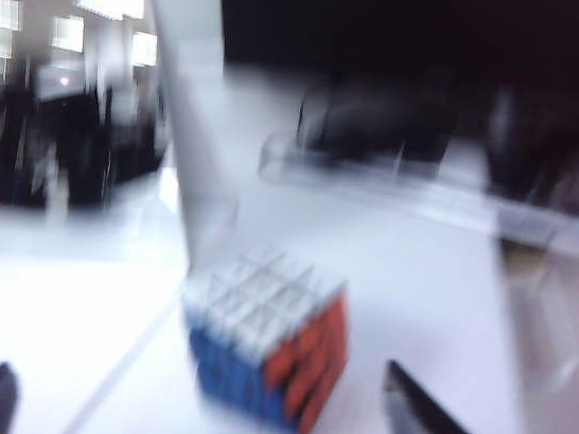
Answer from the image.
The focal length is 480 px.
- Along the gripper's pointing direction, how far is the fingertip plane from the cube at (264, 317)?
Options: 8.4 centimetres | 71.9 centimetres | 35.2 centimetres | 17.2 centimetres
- 8.4 centimetres
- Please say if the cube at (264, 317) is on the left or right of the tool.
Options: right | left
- right
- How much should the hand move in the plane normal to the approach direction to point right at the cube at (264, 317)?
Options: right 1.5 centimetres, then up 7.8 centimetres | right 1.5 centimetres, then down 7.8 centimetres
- right 1.5 centimetres, then down 7.8 centimetres
